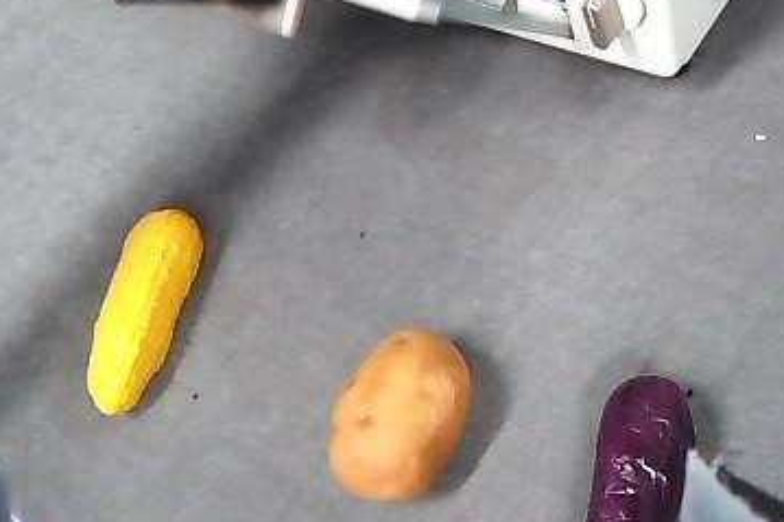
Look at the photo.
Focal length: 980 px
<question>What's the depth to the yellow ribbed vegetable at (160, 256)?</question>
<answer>about 596 mm</answer>
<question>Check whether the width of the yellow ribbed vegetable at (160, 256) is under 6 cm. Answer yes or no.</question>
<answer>yes</answer>
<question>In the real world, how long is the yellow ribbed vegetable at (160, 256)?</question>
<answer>about 131 mm</answer>
